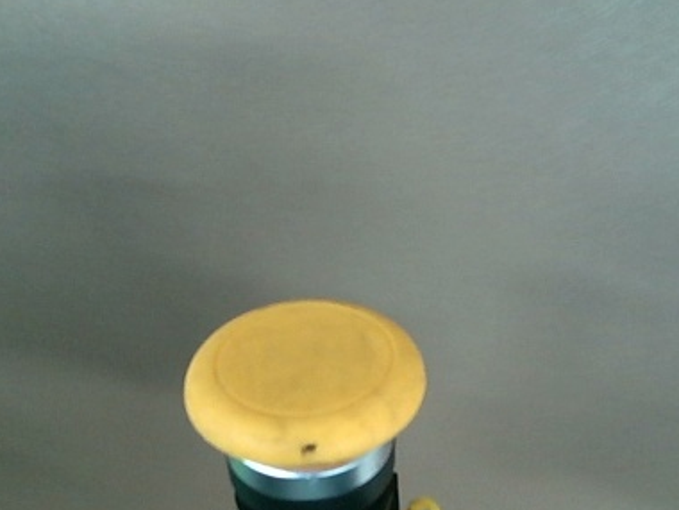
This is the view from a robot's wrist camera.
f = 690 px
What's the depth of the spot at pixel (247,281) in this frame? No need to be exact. 275 mm
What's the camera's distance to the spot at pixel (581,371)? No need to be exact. 268 mm
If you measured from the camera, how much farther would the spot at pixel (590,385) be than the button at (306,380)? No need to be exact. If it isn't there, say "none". 158 mm
